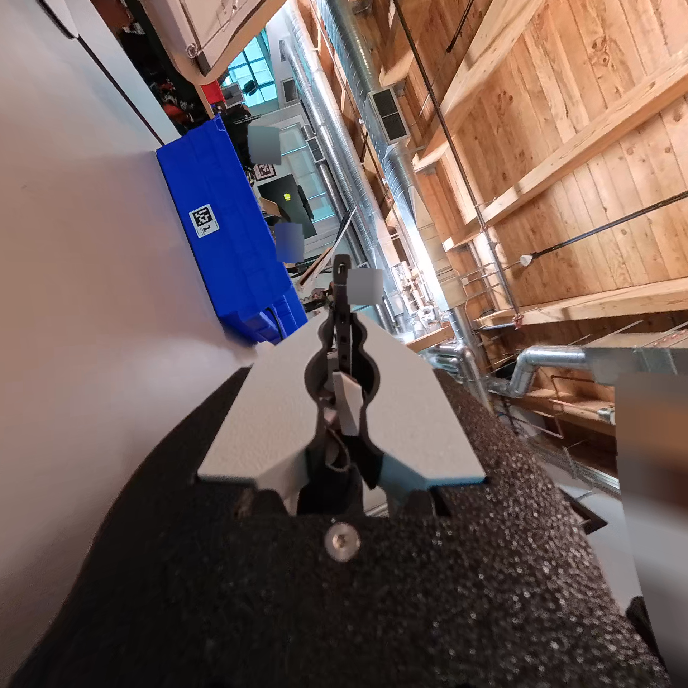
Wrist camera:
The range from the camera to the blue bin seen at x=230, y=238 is 37.3cm.
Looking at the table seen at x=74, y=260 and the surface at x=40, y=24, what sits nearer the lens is the table seen at x=74, y=260.
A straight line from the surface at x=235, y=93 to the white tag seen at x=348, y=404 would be 557.6cm long.
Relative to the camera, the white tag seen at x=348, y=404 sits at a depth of 18.7cm.
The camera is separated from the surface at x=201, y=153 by 39.1cm.
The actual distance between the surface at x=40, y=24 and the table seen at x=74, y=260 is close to 24.4cm.
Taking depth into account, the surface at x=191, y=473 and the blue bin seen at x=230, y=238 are 36.8cm apart.
